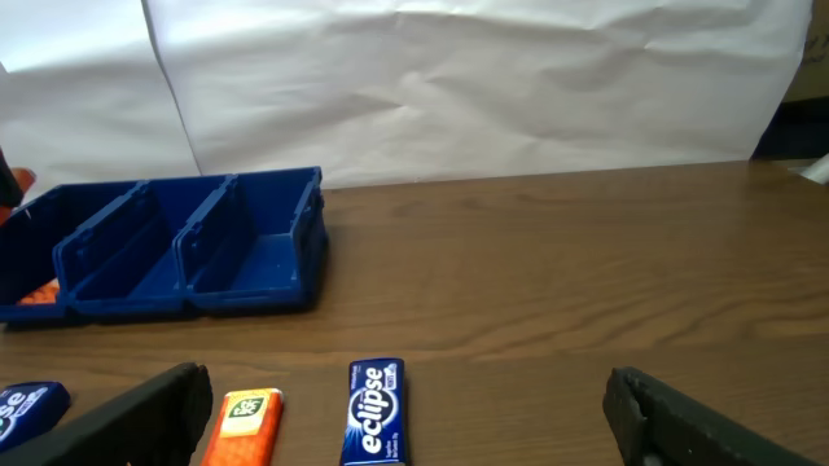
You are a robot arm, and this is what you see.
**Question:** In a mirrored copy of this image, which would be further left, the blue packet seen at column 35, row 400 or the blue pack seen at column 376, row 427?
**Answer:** The blue pack

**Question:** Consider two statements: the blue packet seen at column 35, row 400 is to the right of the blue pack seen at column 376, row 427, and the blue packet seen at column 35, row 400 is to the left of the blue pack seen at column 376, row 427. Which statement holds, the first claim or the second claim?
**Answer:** The second claim

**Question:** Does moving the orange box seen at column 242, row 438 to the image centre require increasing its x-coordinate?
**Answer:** Yes

